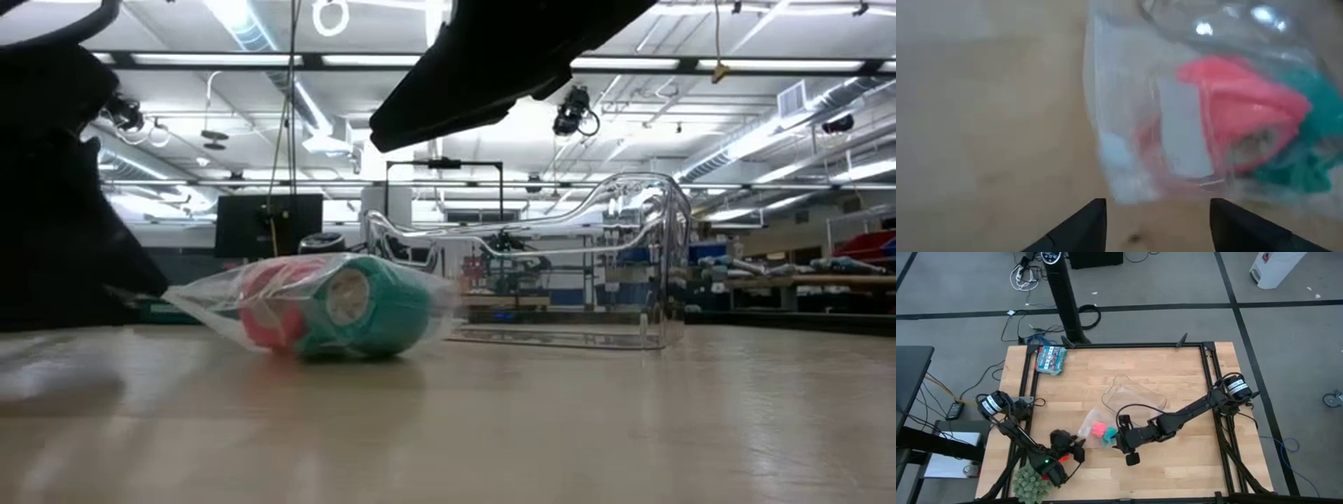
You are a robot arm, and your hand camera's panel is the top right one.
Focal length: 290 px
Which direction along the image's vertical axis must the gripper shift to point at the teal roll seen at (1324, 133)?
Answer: up
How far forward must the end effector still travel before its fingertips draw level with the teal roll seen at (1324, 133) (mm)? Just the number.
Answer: 46
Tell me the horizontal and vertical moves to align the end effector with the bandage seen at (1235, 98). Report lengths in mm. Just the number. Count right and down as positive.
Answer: +43, -36
